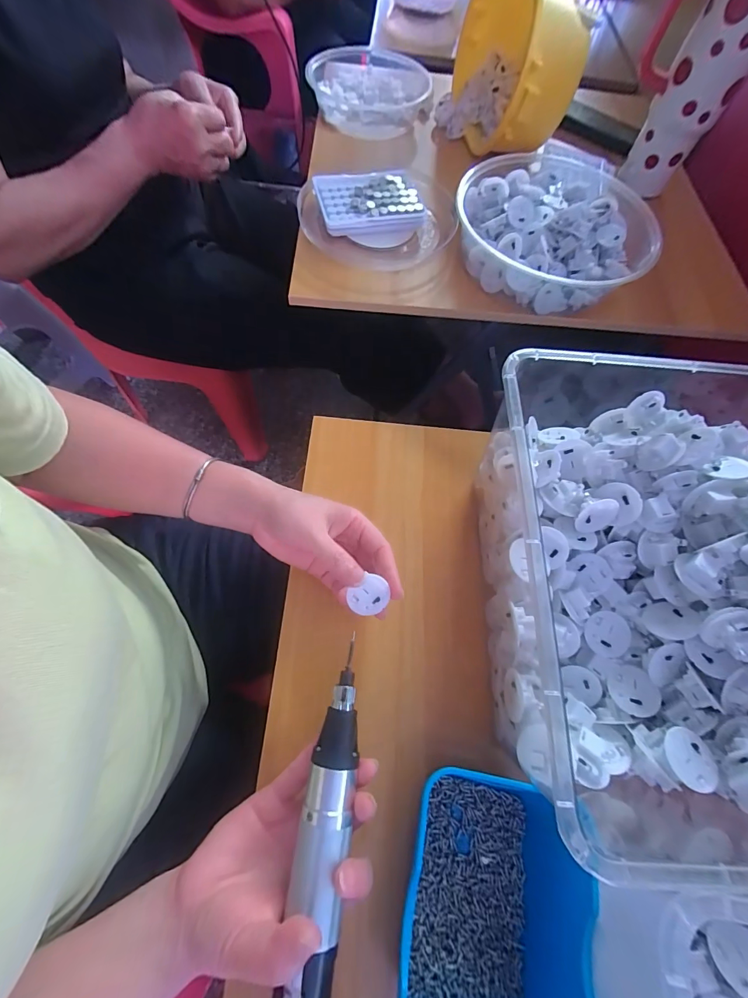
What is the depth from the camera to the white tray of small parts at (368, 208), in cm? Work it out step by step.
Opposite edges: (319, 207), (422, 202)
True size parallel to the image plane ~ 13.0 cm
Size in the image = sqrt((422 - 319)**2 + (207 - 202)**2) = 103 px
Focal length ~ 380 px
Depth = focal length * true size / size in the image = 380 * 13.0 / 103 = 48.0 cm
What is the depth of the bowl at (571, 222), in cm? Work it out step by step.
Opposite edges: (460, 234), (662, 234)
True size parallel to the image plane ~ 25.3 cm
Size in the image = 662 - 460 = 202 px
Depth = focal length * true size / size in the image = 380 * 25.3 / 202 = 47.6 cm
